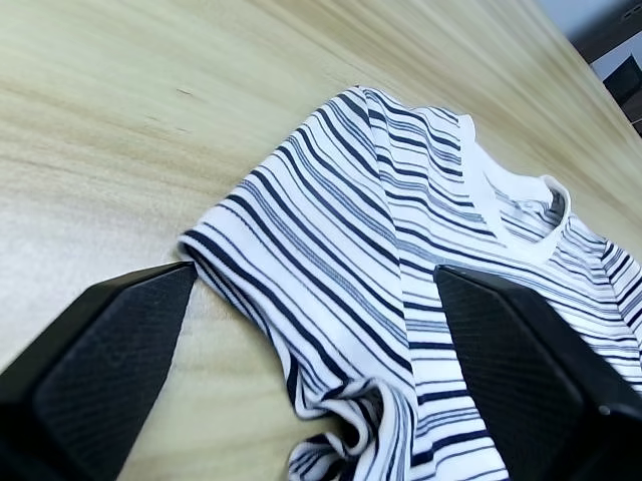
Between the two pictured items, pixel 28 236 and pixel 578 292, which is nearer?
pixel 28 236

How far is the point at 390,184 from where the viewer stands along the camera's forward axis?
0.168m

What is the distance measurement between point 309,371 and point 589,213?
37.4 cm

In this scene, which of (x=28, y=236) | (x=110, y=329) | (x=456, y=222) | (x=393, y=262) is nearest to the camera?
(x=110, y=329)

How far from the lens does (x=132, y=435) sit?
0.069 metres

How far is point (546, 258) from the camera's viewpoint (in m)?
0.239

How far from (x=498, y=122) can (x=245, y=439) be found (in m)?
0.318

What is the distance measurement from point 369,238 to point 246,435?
9.2 cm

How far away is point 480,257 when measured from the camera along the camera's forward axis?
19.8cm

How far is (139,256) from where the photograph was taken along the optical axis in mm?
98

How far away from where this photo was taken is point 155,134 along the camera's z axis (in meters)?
0.113

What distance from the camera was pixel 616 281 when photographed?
28.8 cm

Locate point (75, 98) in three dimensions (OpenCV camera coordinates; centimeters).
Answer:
(-8.4, -5.4, 10.2)

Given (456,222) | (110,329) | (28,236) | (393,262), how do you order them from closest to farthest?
(110,329)
(28,236)
(393,262)
(456,222)

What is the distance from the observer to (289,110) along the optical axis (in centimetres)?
14.9

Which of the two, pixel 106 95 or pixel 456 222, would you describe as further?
pixel 456 222

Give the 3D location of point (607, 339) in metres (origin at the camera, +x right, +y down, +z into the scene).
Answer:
(0.232, 0.067, 0.246)

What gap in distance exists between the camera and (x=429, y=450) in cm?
12.4

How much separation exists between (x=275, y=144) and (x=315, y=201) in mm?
32

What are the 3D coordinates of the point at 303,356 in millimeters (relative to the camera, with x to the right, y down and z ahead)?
(-7, 35, 107)

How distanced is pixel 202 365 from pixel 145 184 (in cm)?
6.4

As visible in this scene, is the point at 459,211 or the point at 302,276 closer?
the point at 302,276

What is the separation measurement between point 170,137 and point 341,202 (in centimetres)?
7.4
